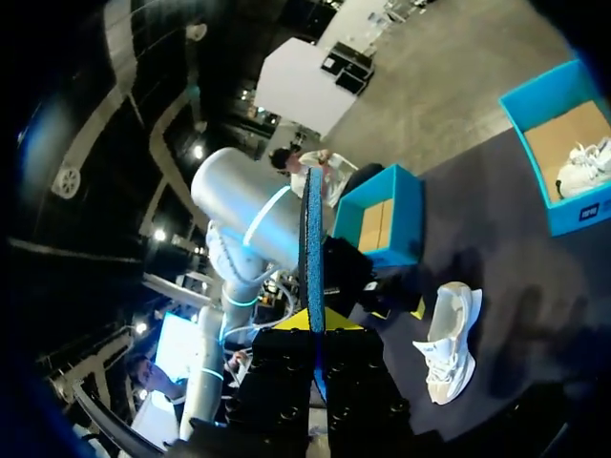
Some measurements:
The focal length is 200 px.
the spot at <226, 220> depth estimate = 24cm
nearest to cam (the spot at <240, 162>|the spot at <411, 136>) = The spot at <240, 162>
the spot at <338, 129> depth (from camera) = 514cm
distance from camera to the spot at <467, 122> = 123cm
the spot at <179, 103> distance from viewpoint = 376cm
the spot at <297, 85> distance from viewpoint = 455cm
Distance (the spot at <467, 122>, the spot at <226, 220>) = 202cm
